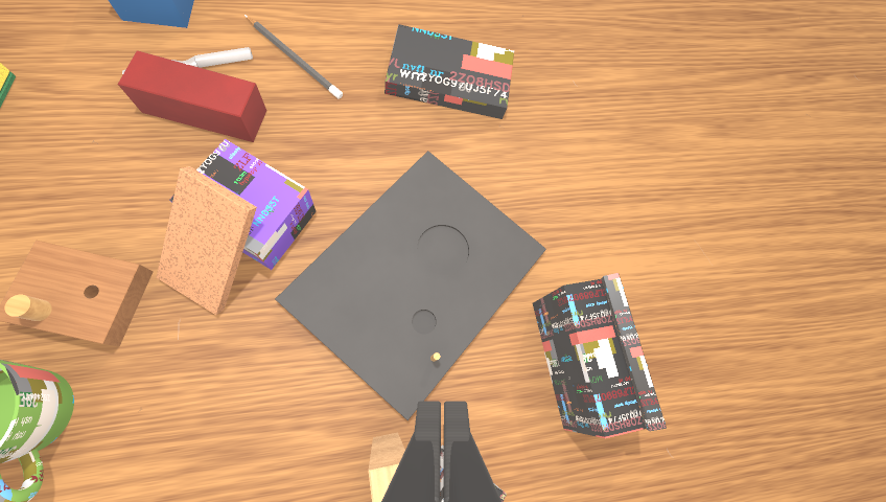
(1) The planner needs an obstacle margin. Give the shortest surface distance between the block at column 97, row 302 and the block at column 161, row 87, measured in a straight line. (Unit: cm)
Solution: 14
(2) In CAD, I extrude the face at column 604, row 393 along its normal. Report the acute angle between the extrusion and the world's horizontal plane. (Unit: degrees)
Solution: 90
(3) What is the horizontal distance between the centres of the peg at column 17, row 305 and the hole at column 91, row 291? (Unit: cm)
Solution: 3
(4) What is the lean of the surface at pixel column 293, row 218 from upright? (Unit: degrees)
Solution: 1
